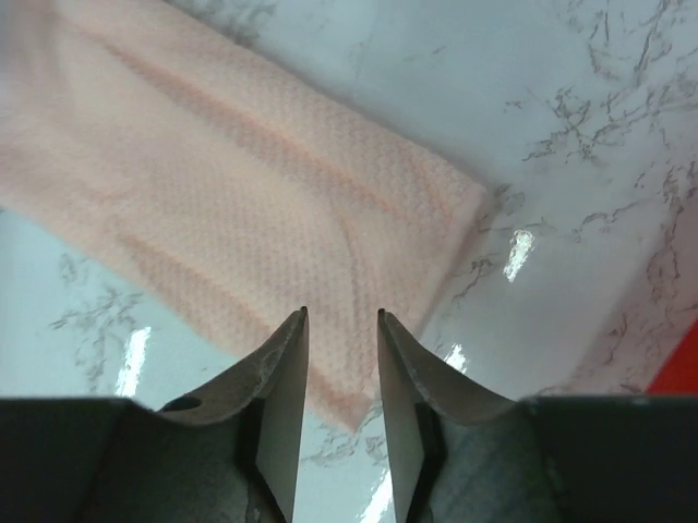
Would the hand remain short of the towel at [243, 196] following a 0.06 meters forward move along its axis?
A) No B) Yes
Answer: B
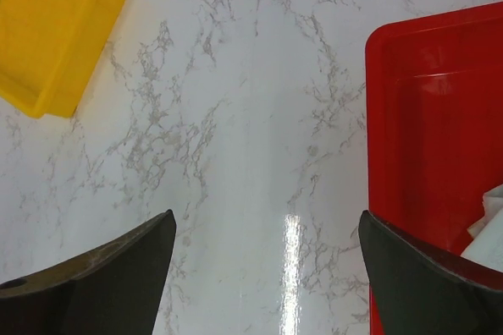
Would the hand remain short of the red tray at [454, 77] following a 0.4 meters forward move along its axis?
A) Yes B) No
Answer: B
